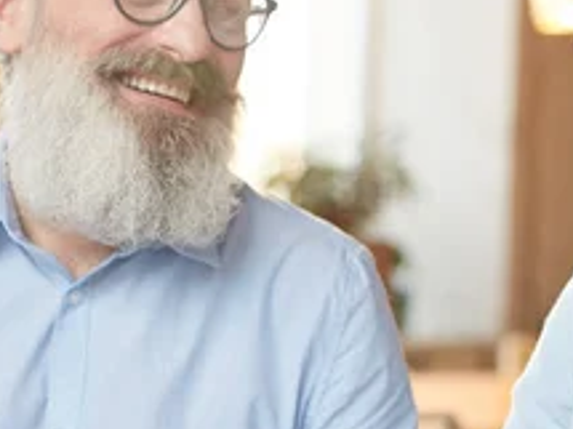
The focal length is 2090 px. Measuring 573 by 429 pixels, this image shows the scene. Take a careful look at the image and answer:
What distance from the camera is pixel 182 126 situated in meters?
2.13

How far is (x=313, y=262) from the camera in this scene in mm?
2146

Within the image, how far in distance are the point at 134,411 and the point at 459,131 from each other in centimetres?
654

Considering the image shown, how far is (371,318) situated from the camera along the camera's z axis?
2131 mm

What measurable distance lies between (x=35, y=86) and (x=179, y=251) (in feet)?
0.79

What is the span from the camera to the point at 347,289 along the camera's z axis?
7.01ft

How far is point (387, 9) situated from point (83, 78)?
6338mm

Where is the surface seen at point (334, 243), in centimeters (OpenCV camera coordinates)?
(5, 3, 217)

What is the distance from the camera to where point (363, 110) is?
27.0 ft

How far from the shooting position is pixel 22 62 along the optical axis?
7.34 ft

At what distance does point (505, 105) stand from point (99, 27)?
21.4 feet

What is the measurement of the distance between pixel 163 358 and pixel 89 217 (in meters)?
0.16

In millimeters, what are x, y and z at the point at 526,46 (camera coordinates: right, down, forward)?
(984, -689, 8652)

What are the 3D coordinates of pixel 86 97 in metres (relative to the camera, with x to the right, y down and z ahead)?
(-0.20, -0.12, 2.13)

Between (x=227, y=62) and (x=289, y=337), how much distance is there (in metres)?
0.28

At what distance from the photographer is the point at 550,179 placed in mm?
8893

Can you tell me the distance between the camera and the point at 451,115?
849 cm

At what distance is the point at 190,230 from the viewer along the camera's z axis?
6.83 feet
